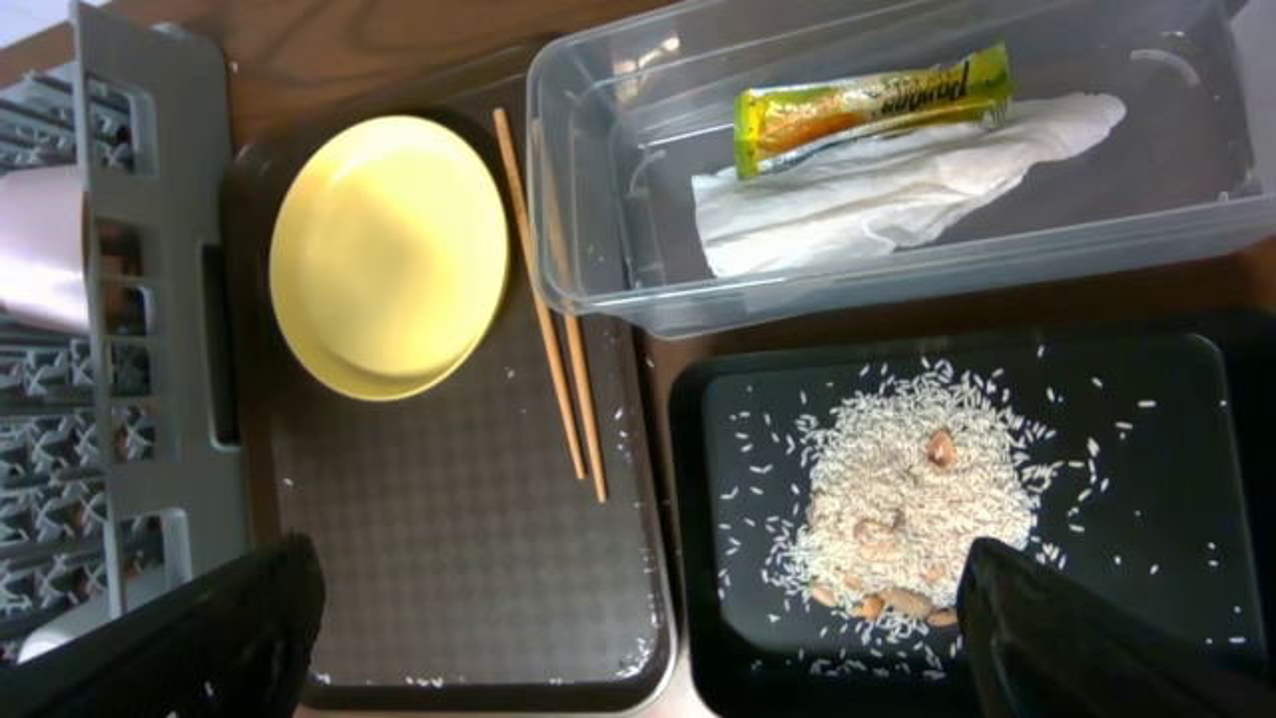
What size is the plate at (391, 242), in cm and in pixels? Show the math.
Actual span ~ 18.5 cm
Edges: (388, 118), (388, 399)
Span in the image = 399 - 118 = 281 px
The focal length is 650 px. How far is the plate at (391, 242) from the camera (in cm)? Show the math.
Depth = focal length * actual span / span in the image = 650 * 18.5 / 281 = 42.8 cm
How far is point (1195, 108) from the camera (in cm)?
29.9
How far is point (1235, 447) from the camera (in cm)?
29.4
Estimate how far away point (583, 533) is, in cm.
38.9
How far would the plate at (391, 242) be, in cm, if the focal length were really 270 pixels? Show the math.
Depth = focal length * actual span / span in the image = 270 * 18.5 / 281 = 17.8 cm
